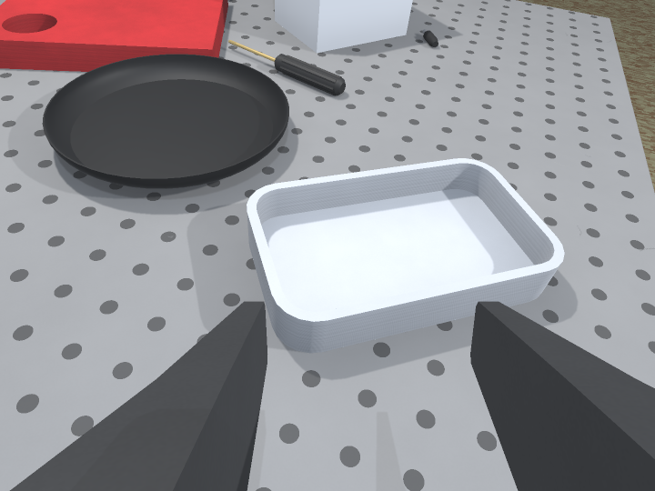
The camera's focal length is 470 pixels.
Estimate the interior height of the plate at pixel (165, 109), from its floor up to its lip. about 1.7 centimeters
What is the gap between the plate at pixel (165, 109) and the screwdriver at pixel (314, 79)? about 4.3 centimeters
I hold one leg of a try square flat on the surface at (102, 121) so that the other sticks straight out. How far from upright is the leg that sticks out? about 0 degrees
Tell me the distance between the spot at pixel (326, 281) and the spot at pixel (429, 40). about 37.8 centimeters
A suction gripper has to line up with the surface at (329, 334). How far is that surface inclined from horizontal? about 90 degrees
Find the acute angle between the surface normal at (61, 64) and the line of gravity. about 90 degrees
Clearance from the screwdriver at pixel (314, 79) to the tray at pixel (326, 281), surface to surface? about 14.4 centimeters
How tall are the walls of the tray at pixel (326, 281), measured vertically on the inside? about 2.3 centimeters
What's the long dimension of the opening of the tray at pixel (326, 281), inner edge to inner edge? about 16.5 centimeters
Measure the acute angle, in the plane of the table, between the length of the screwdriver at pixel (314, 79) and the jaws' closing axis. about 35 degrees
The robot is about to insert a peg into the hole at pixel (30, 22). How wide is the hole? about 4.6 centimeters
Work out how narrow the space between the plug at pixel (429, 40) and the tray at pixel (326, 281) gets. about 25.3 centimeters
